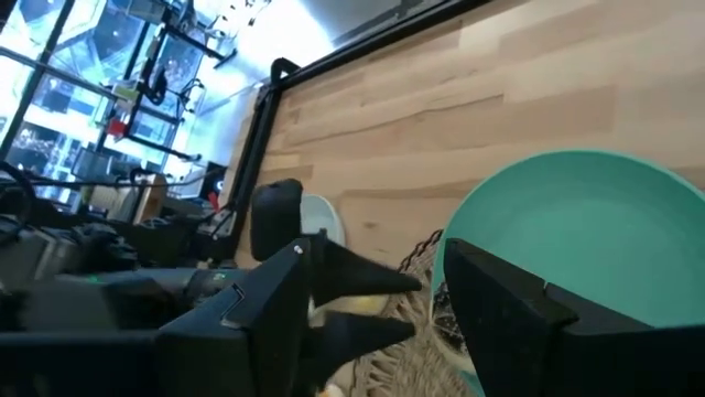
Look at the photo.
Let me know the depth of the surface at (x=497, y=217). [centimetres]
32.1
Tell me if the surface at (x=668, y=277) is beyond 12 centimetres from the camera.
yes
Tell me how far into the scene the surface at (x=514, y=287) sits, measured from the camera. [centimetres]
7.3
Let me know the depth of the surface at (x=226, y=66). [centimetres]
360.5
